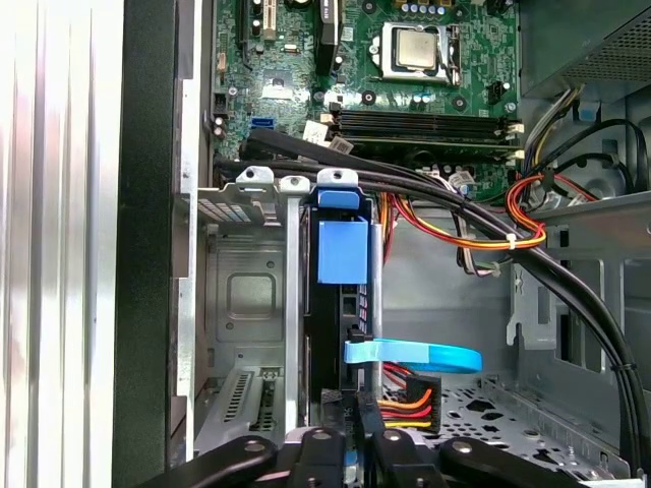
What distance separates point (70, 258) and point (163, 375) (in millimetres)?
214

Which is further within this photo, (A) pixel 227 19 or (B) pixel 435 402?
(A) pixel 227 19

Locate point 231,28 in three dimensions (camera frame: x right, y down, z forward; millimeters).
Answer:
(-73, -169, 306)

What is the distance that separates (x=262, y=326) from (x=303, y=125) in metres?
0.159

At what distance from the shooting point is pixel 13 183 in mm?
301

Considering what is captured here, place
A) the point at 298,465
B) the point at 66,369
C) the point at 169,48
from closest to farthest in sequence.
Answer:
the point at 298,465 → the point at 169,48 → the point at 66,369

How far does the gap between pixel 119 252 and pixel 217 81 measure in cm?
20.6

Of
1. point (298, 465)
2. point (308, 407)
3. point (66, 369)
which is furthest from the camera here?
point (66, 369)

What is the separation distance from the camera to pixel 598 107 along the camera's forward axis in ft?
1.126

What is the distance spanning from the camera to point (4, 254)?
298 millimetres

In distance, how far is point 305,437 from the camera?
11.3cm

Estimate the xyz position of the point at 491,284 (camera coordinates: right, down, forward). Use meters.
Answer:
(0.140, 0.030, 0.338)

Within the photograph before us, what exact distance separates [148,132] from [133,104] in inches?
0.46

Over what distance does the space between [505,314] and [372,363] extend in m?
0.211

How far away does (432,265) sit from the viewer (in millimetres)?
334

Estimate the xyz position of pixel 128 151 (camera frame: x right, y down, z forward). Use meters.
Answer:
(-0.071, -0.035, 0.144)

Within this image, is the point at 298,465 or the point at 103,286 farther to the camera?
the point at 103,286

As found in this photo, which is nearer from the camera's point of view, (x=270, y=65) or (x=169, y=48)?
(x=169, y=48)

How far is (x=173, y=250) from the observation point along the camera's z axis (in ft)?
0.488

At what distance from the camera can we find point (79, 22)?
31.0cm

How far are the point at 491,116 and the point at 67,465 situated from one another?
16.74 inches

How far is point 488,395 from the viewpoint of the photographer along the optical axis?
1.000 ft

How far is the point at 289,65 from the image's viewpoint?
0.310 metres
